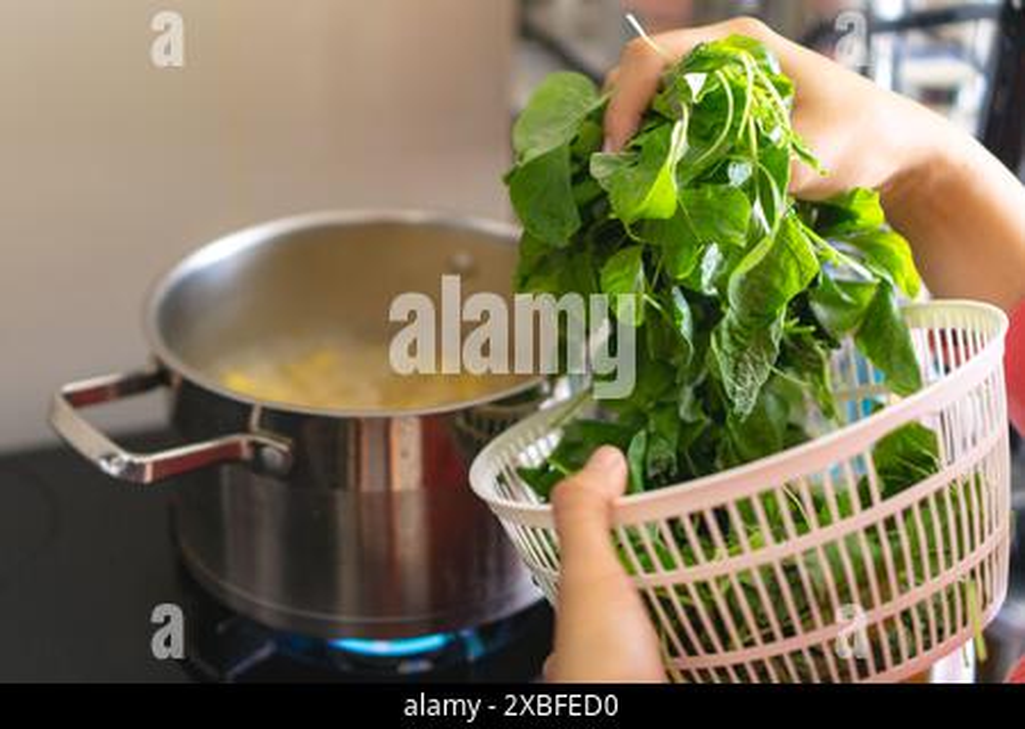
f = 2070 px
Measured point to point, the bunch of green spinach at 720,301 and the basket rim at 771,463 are 3.9 inches apart.
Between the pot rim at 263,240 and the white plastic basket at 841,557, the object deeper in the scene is the pot rim.
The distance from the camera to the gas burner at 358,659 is 45.2 inches.
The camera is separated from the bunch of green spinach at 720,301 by 35.8 inches.
